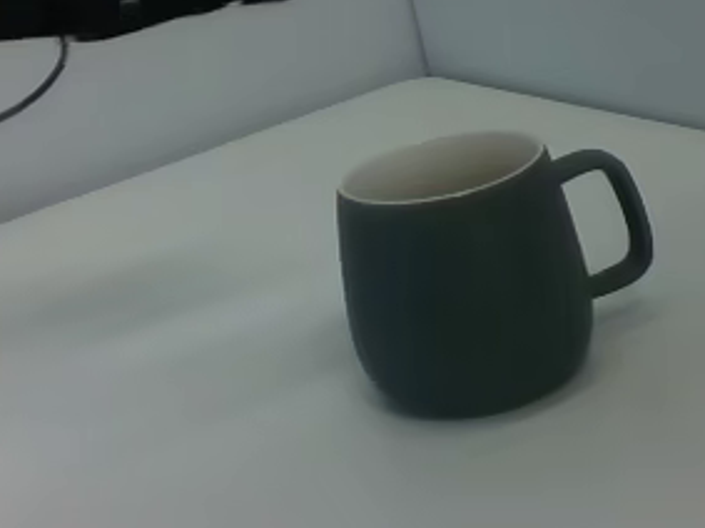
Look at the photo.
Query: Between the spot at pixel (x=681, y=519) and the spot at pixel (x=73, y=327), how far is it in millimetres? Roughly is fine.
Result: around 365 millimetres
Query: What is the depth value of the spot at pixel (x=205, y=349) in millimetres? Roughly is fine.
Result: around 677 millimetres
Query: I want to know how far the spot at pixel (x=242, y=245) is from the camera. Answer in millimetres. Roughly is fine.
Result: around 798 millimetres
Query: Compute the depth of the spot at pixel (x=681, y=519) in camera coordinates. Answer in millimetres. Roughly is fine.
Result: around 466 millimetres
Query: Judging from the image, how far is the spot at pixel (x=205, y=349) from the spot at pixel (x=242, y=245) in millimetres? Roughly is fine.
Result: around 130 millimetres
